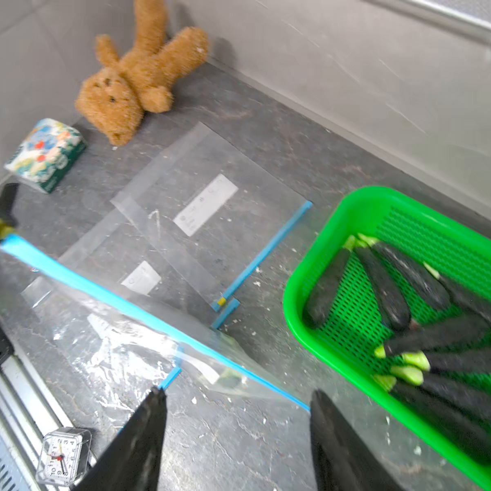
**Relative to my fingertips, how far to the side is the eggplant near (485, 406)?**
right: 31.9 centimeters

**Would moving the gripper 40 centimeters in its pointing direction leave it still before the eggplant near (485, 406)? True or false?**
false

